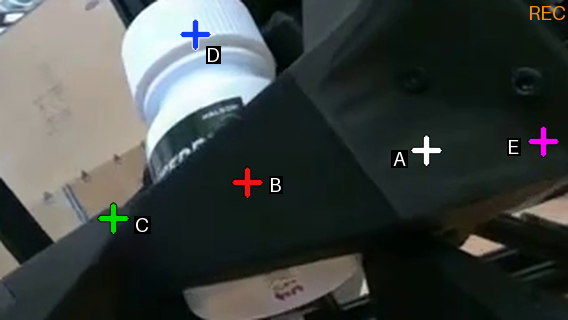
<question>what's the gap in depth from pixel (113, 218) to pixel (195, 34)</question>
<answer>2.7 centimetres</answer>
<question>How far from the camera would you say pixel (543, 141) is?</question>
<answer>10.7 centimetres</answer>
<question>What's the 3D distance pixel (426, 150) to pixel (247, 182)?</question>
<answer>3.1 centimetres</answer>
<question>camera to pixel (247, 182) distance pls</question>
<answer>9.9 centimetres</answer>
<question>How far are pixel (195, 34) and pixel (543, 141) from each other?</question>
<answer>7.1 centimetres</answer>
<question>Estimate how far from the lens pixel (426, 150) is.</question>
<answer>10.3 centimetres</answer>
